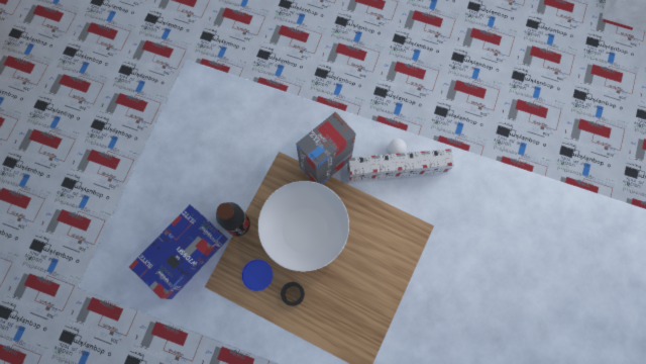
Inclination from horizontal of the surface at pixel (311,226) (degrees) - 0 deg
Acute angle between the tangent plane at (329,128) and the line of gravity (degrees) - 90 deg
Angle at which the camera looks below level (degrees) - 75 deg
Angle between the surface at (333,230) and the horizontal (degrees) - 46 deg
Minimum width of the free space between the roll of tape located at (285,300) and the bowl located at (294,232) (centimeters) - 3.7 cm
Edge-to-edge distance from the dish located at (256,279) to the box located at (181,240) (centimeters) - 6.6 cm
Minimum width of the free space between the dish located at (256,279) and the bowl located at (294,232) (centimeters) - 3.7 cm
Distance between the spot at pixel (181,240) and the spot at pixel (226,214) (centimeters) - 13.1 cm
